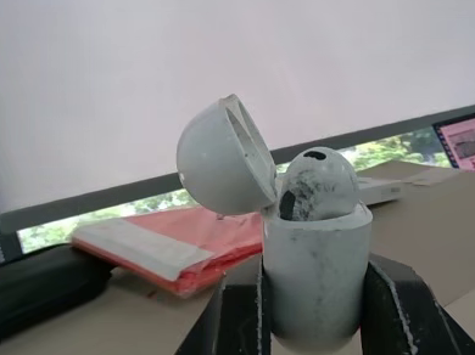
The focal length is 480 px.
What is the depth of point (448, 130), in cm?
100.4
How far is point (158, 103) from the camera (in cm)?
74.5
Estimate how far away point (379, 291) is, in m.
0.080
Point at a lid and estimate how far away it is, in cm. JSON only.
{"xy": [227, 168], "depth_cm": 7.8}
